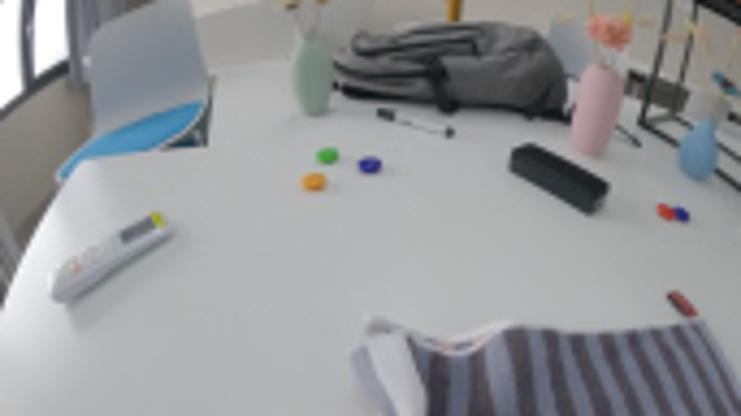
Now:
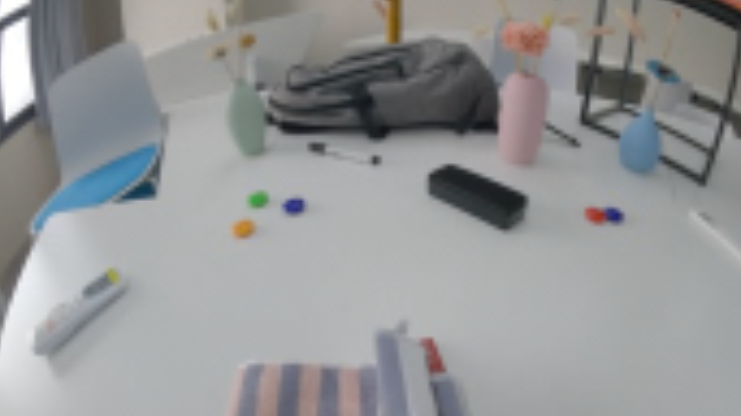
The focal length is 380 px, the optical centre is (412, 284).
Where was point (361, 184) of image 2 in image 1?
[438, 152]
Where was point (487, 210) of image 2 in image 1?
[574, 192]
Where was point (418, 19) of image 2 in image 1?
[468, 9]
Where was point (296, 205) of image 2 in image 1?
[372, 165]
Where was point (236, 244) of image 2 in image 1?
[302, 198]
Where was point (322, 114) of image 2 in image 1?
[391, 82]
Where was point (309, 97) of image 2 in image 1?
[380, 63]
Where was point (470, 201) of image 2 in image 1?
[553, 181]
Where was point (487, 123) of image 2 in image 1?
[555, 112]
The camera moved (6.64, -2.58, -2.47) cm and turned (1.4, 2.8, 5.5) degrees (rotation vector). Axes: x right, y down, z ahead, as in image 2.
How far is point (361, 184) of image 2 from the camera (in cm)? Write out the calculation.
In image 1: (438, 152)
Lens distortion: small
With the camera's turn undone = (438, 152) rotated by (-1.4, -2.8, -5.5) degrees = (407, 162)
Parallax in x = 407 - 361 = 46 px
Pixels from centre = 407 - 412 = -5 px
Depth = (focal length × move right - pixels from centre × move ahead) / parallax = (380 × 6.64 - (-5) × (-2.47)) / 46 = (2523.2 - 12.35) / 46 = 2510.85 / 46 = 54.6 cm
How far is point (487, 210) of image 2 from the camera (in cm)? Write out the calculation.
In image 1: (574, 192)
Lens distortion: too large to triangulate
Estimated depth ≈ 45.2 cm
